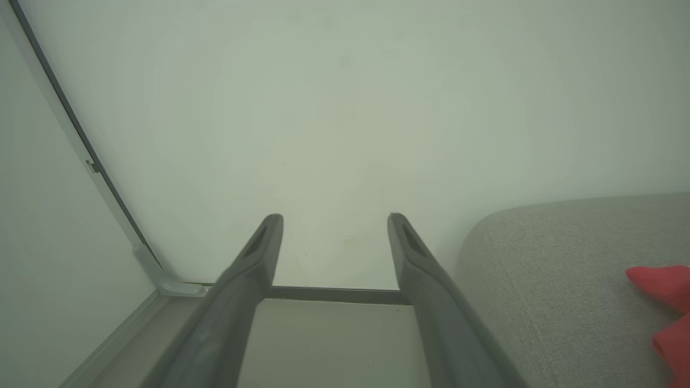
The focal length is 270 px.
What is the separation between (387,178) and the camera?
0.534m

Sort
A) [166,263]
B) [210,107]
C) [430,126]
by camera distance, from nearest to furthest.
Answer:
[430,126], [210,107], [166,263]

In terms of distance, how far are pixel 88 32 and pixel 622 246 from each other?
0.966 meters

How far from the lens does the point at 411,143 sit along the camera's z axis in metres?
0.488

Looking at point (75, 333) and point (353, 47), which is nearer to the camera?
point (353, 47)

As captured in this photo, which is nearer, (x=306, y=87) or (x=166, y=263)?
(x=306, y=87)

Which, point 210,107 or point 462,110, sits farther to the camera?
point 210,107

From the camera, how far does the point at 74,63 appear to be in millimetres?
557

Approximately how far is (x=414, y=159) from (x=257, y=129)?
1.064 feet

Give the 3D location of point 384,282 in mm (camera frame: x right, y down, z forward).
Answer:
(103, 178, 680)

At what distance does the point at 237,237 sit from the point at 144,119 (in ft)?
1.150

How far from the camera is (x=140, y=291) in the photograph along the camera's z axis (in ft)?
2.558

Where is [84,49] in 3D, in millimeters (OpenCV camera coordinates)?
(-558, -350, 536)

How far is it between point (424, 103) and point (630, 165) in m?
0.355

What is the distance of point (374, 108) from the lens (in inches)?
18.57

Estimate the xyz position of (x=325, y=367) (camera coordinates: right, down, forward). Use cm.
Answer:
(-4.1, 35.0, 59.0)

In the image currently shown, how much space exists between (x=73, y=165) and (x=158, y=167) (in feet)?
0.674

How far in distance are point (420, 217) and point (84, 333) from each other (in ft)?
2.858

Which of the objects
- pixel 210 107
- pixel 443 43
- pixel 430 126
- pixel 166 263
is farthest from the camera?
pixel 166 263

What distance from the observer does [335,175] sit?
557 mm

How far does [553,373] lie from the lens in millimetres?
215

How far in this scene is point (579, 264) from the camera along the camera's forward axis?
283mm

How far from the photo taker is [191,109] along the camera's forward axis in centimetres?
55.5
